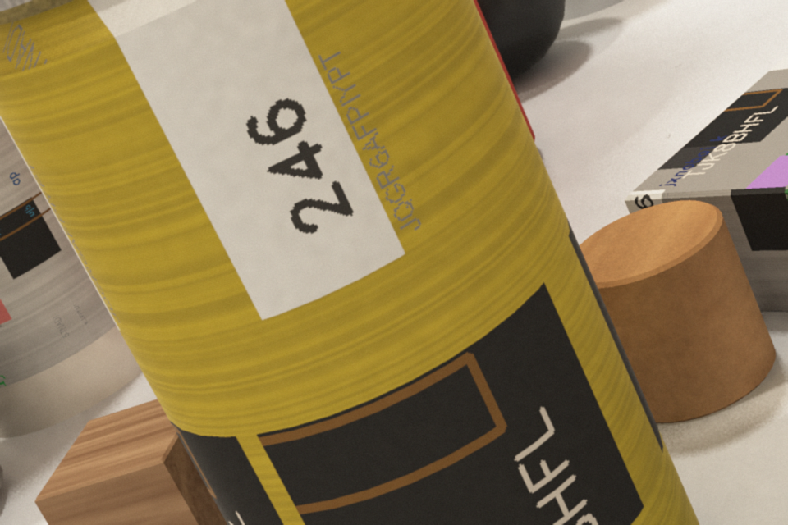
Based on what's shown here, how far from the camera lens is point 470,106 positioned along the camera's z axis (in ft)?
0.64

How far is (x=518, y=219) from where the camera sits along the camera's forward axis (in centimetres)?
20.0

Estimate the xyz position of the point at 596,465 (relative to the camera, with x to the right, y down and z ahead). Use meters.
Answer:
(0.027, 0.027, 0.208)

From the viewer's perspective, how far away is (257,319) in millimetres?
190

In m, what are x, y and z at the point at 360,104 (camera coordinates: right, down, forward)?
(-0.004, -0.019, 0.184)

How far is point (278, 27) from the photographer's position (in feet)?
0.58

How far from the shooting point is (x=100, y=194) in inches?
7.46

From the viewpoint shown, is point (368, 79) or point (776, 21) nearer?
point (368, 79)

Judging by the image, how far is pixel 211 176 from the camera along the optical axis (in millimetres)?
183

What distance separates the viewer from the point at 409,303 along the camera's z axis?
7.51 inches

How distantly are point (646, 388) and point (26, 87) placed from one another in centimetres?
13.4

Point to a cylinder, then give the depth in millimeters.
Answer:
(681, 308), 268 millimeters

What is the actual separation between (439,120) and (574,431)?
0.05 metres

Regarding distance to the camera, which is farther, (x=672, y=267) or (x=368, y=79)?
(x=672, y=267)

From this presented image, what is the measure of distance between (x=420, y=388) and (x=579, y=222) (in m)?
0.20

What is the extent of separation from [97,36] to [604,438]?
0.279 ft

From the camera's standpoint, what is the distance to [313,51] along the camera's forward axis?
0.592ft

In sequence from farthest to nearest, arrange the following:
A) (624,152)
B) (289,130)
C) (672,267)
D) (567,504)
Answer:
(624,152)
(672,267)
(567,504)
(289,130)
